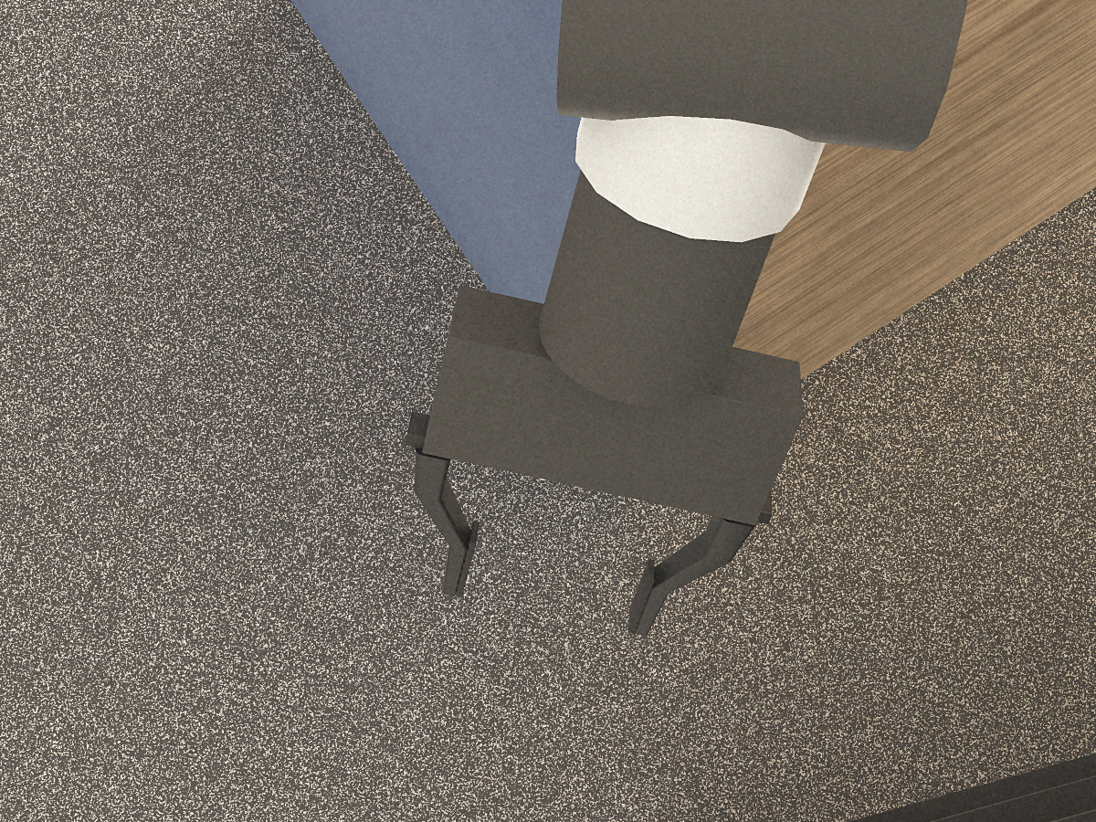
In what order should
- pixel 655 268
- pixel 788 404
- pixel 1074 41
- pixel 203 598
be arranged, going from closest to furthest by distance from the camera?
pixel 655 268 → pixel 788 404 → pixel 1074 41 → pixel 203 598

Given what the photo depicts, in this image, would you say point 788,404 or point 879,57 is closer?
point 879,57

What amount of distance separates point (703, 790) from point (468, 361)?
1335 mm

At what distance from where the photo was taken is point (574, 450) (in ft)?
1.779

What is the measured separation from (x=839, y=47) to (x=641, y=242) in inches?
3.55

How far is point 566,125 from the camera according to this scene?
3.562 ft

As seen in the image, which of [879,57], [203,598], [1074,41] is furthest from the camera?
[203,598]

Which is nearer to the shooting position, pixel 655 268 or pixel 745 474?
pixel 655 268

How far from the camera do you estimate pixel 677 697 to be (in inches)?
70.35

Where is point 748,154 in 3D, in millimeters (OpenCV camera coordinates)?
(56, -72, 439)

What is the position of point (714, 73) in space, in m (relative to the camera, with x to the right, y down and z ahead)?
(0.044, -0.089, 0.411)

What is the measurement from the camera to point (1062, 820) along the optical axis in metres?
1.188

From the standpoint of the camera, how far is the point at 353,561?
5.989 feet

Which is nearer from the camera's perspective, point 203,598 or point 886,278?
point 886,278

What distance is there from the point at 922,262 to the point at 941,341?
27.6 cm

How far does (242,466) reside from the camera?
185.2 cm

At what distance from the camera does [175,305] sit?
74.74 inches

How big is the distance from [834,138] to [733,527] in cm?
17.5

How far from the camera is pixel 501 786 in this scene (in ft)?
5.792

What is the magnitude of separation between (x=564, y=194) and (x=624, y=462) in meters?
0.699

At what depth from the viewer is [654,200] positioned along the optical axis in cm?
45.1

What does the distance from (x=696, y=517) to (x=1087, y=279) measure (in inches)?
22.11

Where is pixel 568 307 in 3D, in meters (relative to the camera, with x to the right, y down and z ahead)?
(0.007, -0.033, 0.497)
